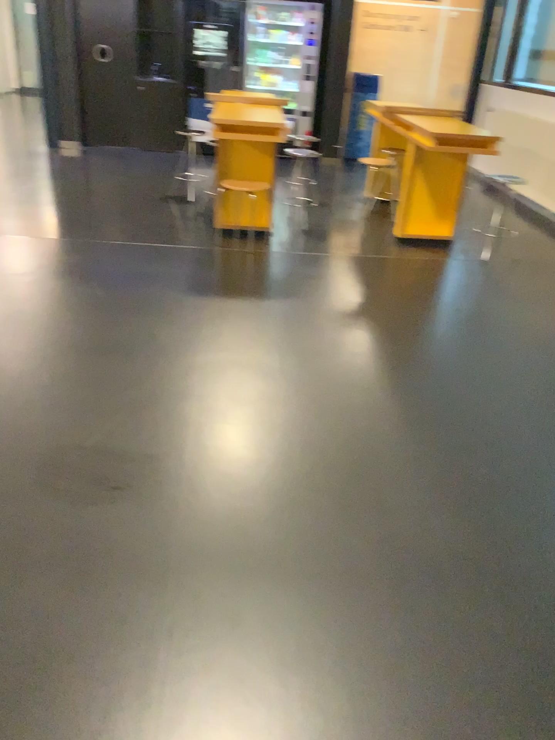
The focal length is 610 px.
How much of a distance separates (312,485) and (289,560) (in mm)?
378

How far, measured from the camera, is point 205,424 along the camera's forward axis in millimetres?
2455

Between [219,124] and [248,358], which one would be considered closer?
[248,358]

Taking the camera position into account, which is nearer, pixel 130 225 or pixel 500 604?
pixel 500 604

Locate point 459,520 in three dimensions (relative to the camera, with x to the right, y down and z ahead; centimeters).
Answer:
(61, 53, 206)

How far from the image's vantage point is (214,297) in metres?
3.66

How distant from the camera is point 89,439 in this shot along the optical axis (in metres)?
2.33

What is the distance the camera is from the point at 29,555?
1795mm

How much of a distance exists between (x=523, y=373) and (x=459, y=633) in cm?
174

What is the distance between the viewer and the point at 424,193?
486cm

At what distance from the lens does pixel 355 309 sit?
367 centimetres

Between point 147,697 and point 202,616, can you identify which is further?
point 202,616

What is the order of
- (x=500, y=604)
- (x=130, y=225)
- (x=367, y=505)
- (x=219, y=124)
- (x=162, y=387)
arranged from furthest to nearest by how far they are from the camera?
(x=130, y=225), (x=219, y=124), (x=162, y=387), (x=367, y=505), (x=500, y=604)

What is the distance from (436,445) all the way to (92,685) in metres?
1.53

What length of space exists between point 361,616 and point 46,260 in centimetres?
326

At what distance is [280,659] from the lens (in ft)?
5.08

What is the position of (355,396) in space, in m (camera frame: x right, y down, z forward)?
(0.36, 0.15, 2.76)

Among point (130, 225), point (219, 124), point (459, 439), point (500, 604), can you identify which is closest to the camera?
point (500, 604)

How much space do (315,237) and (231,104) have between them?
3.85ft

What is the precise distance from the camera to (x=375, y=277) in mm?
4195

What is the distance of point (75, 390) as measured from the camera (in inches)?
104

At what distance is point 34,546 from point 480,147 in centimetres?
403

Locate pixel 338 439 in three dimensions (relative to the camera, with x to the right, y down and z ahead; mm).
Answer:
(246, 309, 2447)
